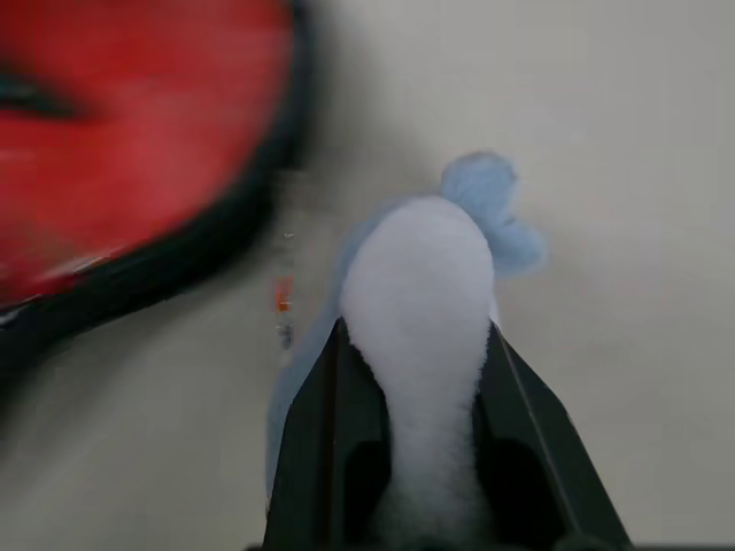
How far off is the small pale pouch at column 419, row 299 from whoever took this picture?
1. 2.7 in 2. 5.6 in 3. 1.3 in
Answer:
1.
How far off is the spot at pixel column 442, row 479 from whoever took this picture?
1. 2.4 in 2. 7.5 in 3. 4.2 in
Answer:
1.
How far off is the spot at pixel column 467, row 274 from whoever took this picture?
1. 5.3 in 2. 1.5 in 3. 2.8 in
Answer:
3.
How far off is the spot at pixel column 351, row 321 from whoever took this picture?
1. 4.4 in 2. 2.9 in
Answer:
2.
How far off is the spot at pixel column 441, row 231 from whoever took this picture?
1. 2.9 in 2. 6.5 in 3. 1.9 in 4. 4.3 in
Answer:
1.
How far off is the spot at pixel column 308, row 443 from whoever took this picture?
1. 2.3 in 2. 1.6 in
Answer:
1.
